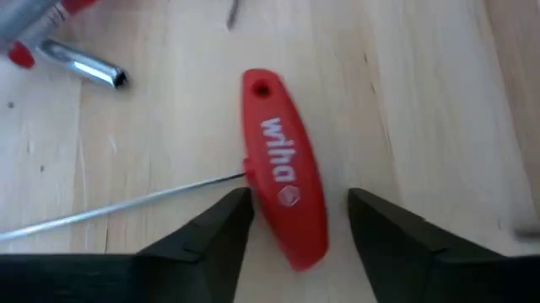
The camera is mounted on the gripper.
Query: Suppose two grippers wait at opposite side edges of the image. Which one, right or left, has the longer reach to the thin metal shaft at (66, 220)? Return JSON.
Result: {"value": "right"}
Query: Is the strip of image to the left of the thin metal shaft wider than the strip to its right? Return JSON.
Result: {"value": "no"}
